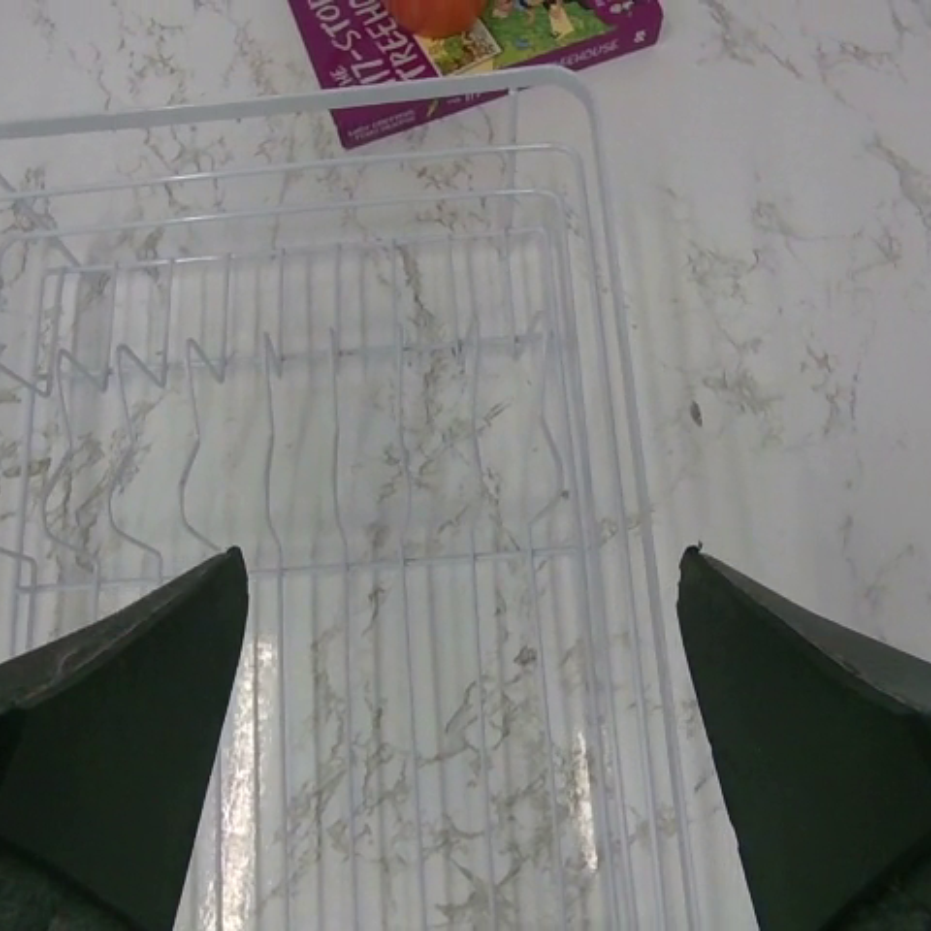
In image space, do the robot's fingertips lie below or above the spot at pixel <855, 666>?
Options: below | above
above
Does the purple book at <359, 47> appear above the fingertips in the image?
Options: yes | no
yes
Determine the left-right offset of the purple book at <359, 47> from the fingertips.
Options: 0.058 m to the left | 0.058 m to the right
0.058 m to the left
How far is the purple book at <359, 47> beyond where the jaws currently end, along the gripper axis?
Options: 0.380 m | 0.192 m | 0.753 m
0.380 m
